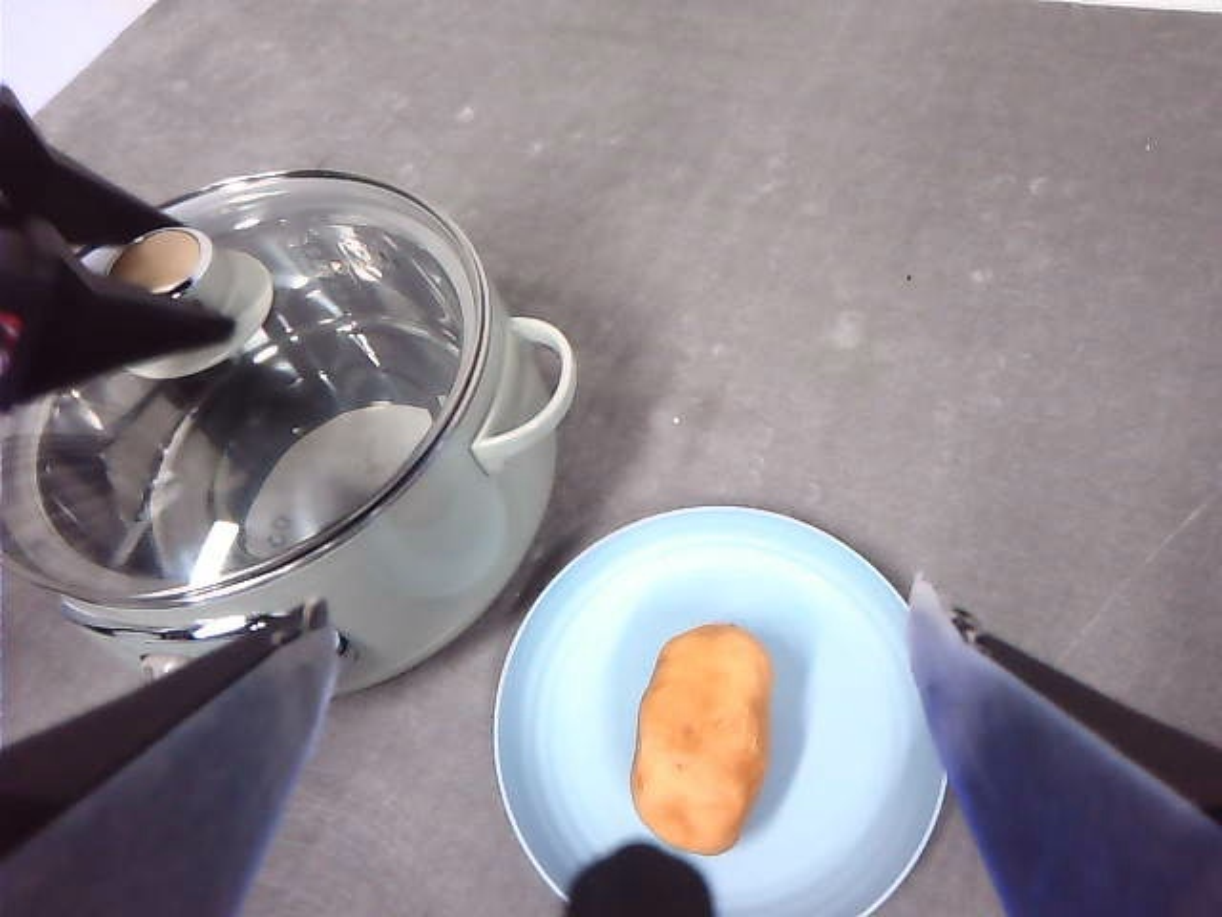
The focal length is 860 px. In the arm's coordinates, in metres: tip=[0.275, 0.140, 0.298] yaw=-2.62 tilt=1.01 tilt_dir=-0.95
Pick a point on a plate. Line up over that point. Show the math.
Plate: pixel (575, 690)
Spot straight below the gripper: (714, 916)
Offset right in the image ≈ -0.062 m
Offset up in the image ≈ 0.095 m
Image right, in the arm's axes = (cos(yaw), sin(yaw)) = (cos(-2.62), sin(-2.62)) = (-0.867, -0.498)
Image up, in the arm's axes = (-sin(yaw), cos(yaw)) = (0.498, -0.867)
Move = offset right × image right + offset up × image up = -0.062 × (-0.867, -0.498) + 0.095 × (0.498, -0.867) = (0.101, -0.051) m
Goal = tip + move = (0.275, 0.140) + (0.101, -0.051) = (0.376, 0.089) m
Length of the move = √(0.101² + (-0.051)²) = 0.113 m
Already lined up (within 0.02 m)? 0.113 ≥ 0.02, so no
